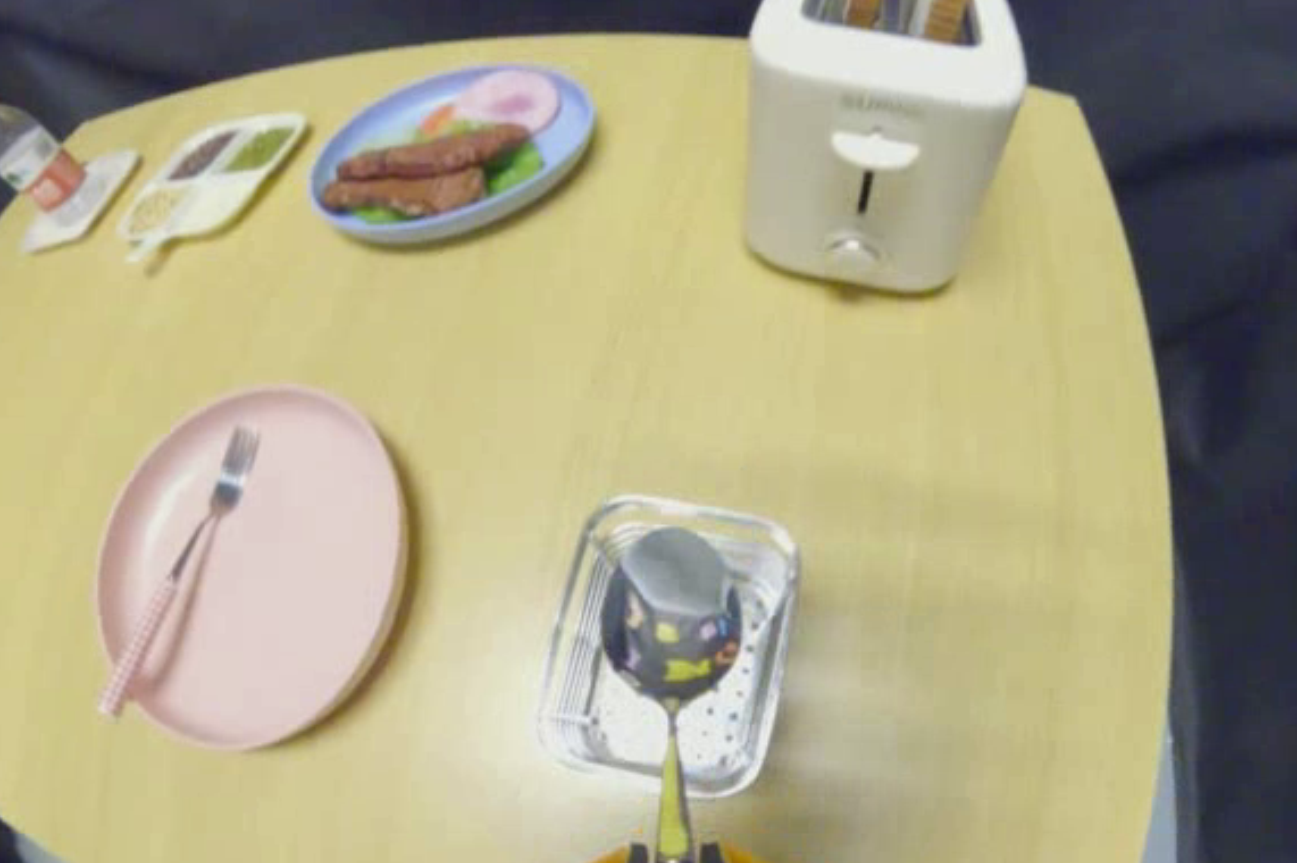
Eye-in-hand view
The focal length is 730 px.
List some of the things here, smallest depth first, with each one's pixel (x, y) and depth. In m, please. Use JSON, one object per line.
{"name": "pink plate", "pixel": [291, 598], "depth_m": 0.336}
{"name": "sausage", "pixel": [450, 191], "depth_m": 0.385}
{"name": "sausage", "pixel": [475, 148], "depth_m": 0.395}
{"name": "blue plate", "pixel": [562, 144], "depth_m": 0.426}

